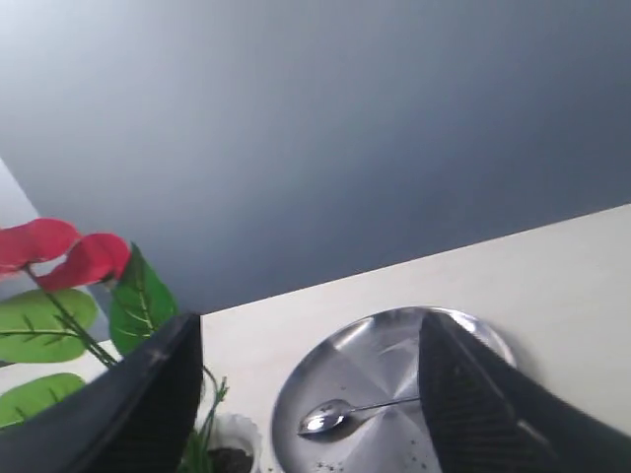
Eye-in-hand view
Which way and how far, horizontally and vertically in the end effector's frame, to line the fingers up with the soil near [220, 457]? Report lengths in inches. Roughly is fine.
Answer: 3 inches left, then 11 inches down.
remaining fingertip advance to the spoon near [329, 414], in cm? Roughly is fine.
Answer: 30 centimeters.
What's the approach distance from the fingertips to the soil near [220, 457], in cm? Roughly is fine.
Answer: 23 centimeters.
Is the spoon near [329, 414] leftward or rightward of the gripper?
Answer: Right.
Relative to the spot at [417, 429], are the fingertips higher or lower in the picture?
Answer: Higher.
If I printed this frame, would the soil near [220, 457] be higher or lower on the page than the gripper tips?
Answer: Lower.
